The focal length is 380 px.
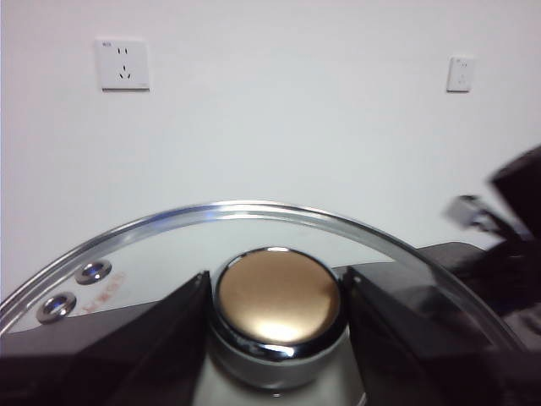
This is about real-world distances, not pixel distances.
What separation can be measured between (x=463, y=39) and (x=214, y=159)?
667 mm

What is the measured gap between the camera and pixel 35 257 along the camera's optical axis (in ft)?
2.39

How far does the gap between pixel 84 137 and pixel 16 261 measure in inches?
10.60

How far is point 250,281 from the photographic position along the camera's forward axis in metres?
0.12

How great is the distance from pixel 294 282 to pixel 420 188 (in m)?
1.00

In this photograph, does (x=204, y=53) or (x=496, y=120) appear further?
(x=496, y=120)

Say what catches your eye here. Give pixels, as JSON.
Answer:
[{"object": "glass lid", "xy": [254, 223]}]

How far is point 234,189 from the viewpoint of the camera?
84.4cm

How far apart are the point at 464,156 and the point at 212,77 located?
717 millimetres

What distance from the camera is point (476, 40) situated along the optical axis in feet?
3.09

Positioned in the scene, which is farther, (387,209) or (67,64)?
(387,209)

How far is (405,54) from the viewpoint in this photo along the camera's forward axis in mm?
886

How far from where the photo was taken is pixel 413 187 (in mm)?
1030

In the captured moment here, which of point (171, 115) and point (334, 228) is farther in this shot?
point (171, 115)

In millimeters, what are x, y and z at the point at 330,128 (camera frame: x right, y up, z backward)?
(124, 172, -882)

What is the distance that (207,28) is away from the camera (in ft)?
2.31

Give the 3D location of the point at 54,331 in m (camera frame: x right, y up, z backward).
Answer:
(-0.100, -0.058, -0.174)

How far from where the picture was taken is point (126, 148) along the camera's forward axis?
720 mm
